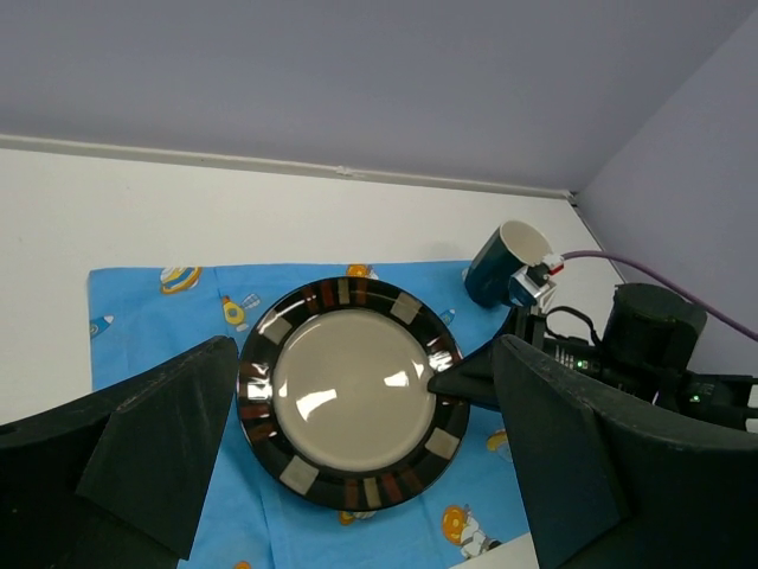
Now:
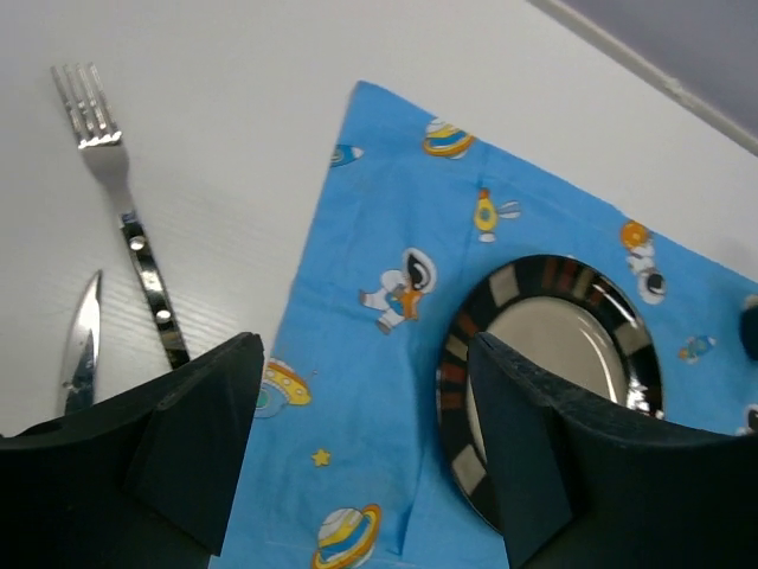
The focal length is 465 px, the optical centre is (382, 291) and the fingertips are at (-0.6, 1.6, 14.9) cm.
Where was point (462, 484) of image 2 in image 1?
[296, 490]
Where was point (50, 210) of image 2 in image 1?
out of view
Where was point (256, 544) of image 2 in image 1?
out of view
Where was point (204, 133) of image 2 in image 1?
out of view
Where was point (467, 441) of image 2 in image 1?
[291, 455]
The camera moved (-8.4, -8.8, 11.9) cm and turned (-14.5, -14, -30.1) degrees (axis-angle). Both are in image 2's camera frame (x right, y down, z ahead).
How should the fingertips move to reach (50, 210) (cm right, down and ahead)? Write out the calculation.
Same point in image 1: out of view, so can't triangulate
Estimated depth ~ 27.0 cm
Right of the camera ~ -19.6 cm
Down from the camera ~ -4.8 cm
From the fingertips = (right, down, depth) - fingertips = (-19.6, -4.8, 27.0) - (-0.6, 1.6, 14.9) = (-19.0, -6.4, 12.1) cm
Between the fingers? no
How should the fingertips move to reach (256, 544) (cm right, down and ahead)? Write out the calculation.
Same point in image 1: out of view, so can't triangulate
Estimated depth ~ 28.3 cm
Right of the camera ~ -7.8 cm
Down from the camera ~ 15.6 cm
From the fingertips = (right, down, depth) - fingertips = (-7.8, 15.6, 28.3) - (-0.6, 1.6, 14.9) = (-7.2, 14.0, 13.4) cm
Between the fingers? no
